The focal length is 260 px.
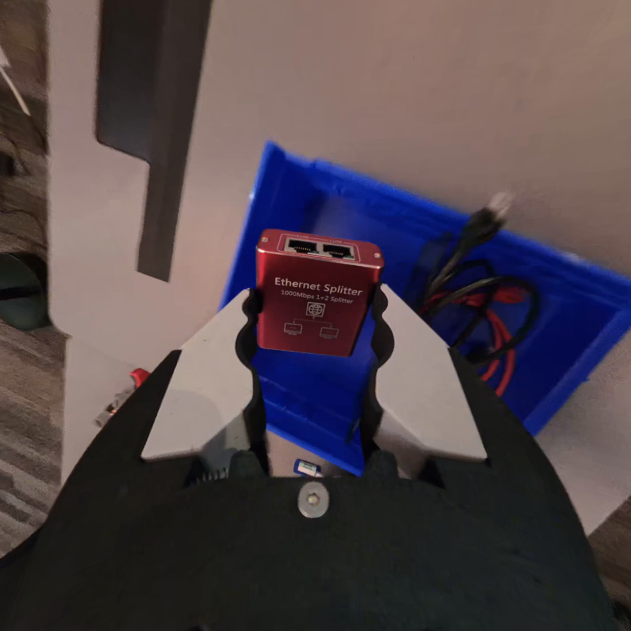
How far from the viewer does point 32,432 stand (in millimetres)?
1630

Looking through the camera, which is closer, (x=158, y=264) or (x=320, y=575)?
(x=320, y=575)

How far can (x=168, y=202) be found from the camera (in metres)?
0.31

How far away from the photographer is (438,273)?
0.558 ft

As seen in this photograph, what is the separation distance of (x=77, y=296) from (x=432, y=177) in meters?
0.47

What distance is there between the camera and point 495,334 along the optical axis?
26.1 cm

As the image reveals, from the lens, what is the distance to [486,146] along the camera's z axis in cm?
23.0

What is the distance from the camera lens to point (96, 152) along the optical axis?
1.016ft

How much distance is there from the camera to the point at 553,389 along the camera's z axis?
0.23 meters

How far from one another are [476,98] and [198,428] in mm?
310

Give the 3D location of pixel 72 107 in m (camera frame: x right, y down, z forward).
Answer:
(-0.277, -0.237, 0.301)

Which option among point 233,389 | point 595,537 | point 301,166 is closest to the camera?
point 233,389

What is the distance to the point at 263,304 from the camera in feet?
0.44

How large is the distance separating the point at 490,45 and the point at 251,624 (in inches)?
13.62

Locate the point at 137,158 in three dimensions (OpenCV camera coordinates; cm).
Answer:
(-20.3, -17.8, 30.1)

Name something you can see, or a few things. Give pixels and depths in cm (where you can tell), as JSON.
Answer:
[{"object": "blue bin", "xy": [341, 204]}, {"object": "small red ethernet switch", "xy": [315, 297], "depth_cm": 13.1}]

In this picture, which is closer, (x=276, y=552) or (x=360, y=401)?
(x=276, y=552)
